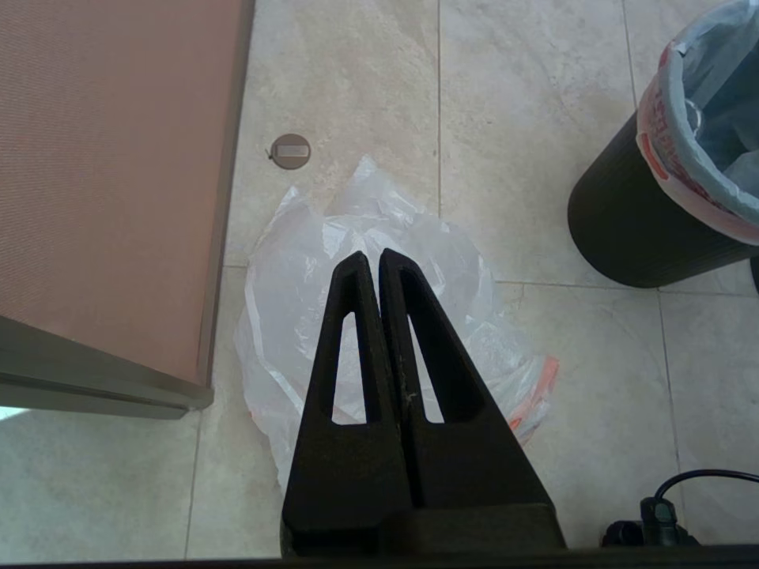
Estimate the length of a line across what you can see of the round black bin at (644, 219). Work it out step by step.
Actual size ≈ 19.2 cm
Endpoints: (590, 165), (698, 274)
Apparent size = sqrt((698 - 590)^2 + (274 - 165)^2) = 153 px
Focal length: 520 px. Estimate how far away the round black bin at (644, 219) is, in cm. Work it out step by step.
Distance = focal length * actual size / apparent size = 520 * 19.2 / 153 = 65.3 cm
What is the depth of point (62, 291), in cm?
29.1
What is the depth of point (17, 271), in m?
0.247
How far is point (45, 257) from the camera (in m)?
0.273
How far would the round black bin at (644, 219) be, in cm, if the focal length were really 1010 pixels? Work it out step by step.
Distance = focal length * actual size / apparent size = 1010 * 19.2 / 153 = 126.7 cm
